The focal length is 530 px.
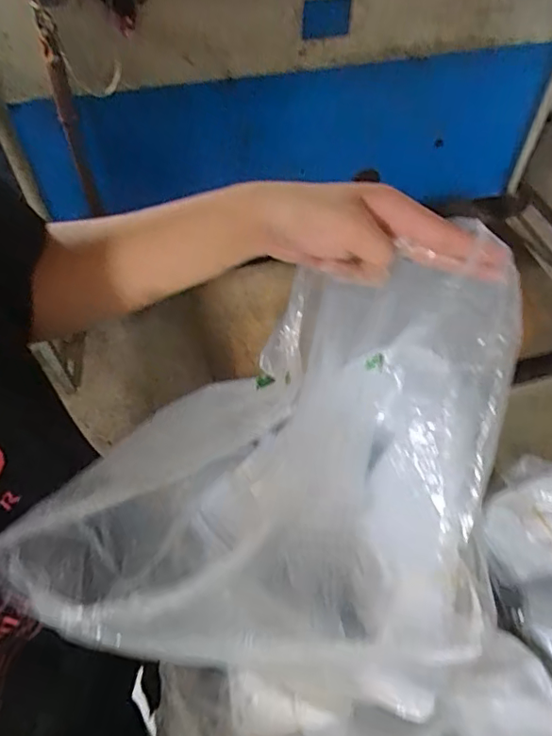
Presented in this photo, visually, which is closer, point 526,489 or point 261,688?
point 261,688

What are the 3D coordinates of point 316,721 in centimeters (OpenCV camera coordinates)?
(3.5, 29.4, 46.0)

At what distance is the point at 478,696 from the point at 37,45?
143.5 centimetres

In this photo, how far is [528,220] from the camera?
7.072 feet

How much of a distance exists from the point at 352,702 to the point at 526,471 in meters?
0.326

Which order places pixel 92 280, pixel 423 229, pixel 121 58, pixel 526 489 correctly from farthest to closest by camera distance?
1. pixel 121 58
2. pixel 526 489
3. pixel 92 280
4. pixel 423 229

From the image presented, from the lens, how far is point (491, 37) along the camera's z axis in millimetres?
1527

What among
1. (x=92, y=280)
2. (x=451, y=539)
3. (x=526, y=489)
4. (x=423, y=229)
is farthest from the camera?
(x=526, y=489)

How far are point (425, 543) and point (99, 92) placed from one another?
139.3 centimetres

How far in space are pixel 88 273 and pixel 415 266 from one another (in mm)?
237

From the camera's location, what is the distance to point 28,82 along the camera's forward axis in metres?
1.255

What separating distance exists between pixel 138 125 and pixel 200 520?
129.8 centimetres

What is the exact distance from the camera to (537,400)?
0.752m

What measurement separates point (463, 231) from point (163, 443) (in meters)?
0.242

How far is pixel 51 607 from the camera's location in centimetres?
24.9

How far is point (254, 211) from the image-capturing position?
347 millimetres

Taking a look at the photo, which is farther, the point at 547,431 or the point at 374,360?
the point at 547,431

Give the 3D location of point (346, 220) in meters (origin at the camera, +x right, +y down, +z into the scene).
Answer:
(0.046, -0.096, 0.332)

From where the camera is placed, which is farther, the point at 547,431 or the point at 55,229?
the point at 547,431

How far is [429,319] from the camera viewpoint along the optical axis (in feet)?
1.332

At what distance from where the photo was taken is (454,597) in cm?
43.1

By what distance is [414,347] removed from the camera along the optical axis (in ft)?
1.427

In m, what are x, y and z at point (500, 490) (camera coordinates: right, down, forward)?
(0.258, 0.139, 0.603)
